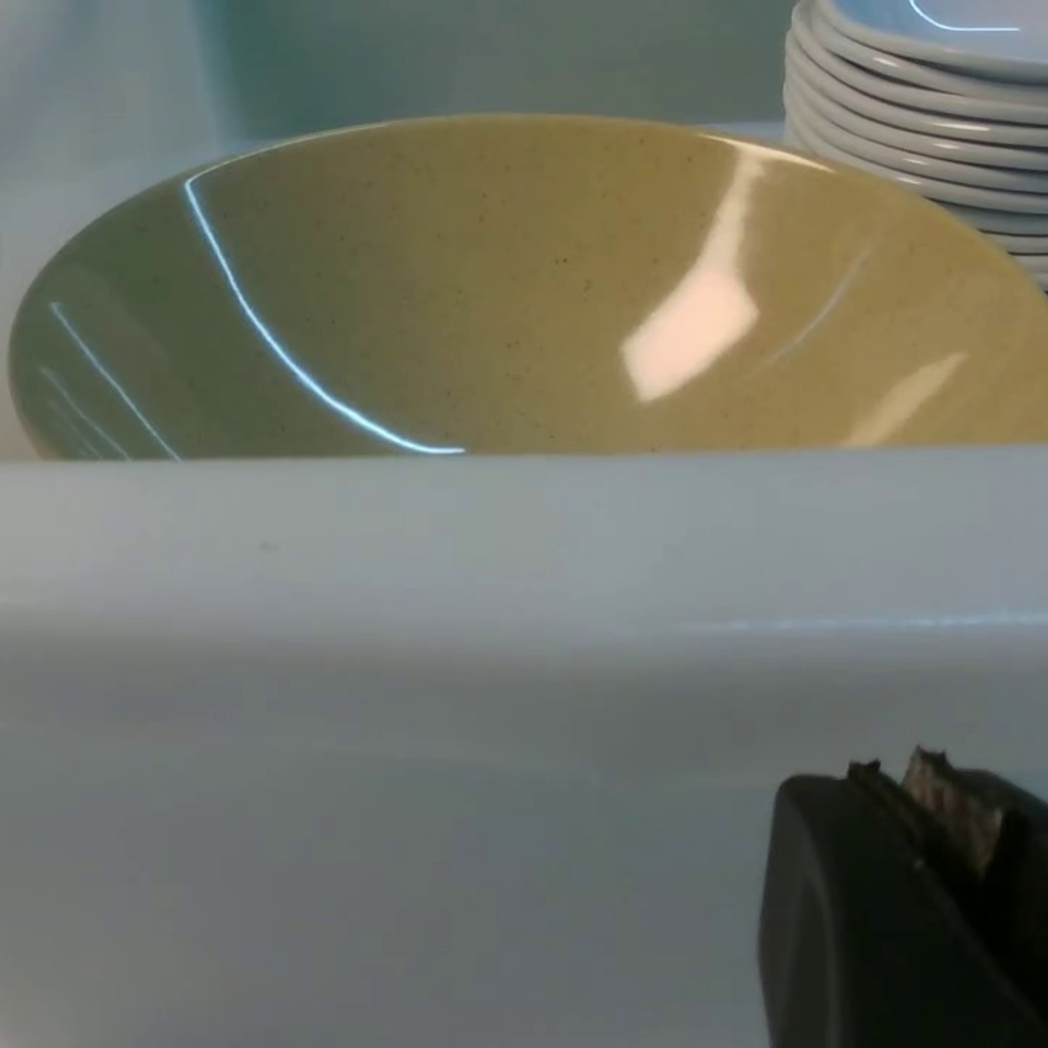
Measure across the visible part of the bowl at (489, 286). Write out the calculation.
Actual span ≈ 20.9 cm
Edges: (28, 291), (1031, 279)
Span in pixels = √((1031 − 28)² + (291 − 279)²) = 1003 px
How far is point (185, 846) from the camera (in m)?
0.183
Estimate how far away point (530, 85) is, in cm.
57.3
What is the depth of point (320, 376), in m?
0.337
